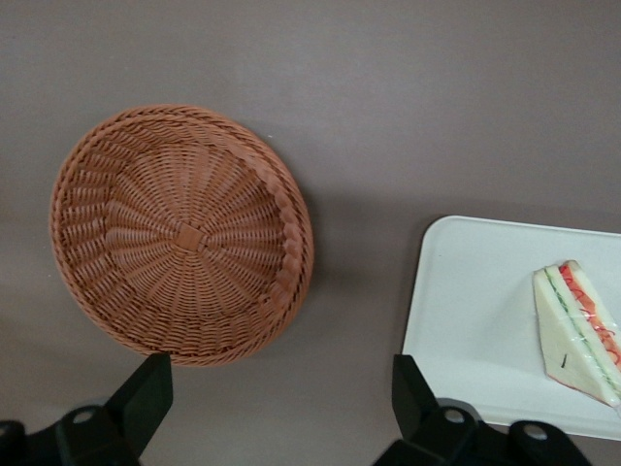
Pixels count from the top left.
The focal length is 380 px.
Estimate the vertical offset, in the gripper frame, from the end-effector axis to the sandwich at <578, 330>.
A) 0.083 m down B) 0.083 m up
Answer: A
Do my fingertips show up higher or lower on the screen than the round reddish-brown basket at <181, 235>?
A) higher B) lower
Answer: B
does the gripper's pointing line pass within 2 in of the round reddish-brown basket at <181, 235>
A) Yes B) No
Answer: B
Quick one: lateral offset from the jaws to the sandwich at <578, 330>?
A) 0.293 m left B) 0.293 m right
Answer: B
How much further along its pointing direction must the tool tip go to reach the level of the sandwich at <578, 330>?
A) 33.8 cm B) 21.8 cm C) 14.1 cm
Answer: B
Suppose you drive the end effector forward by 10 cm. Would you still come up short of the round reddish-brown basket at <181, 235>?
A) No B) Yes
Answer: B
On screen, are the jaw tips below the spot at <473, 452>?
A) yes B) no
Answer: B
